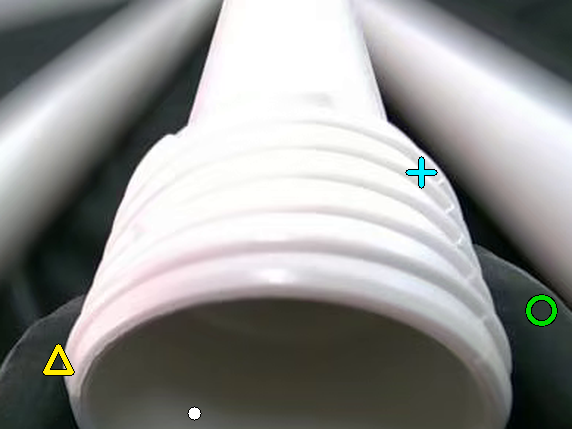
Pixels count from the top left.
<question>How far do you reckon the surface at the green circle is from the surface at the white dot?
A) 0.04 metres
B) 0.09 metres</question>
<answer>A)</answer>
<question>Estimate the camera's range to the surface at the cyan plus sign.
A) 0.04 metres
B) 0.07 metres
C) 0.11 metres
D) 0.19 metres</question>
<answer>B)</answer>
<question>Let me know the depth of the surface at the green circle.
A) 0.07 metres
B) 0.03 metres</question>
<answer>A)</answer>
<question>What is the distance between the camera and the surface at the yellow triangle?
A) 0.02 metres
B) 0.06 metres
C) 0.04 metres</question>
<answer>B)</answer>
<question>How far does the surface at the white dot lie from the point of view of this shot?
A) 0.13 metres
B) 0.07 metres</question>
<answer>B)</answer>
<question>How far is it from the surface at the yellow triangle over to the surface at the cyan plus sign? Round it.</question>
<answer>0.05 metres.</answer>
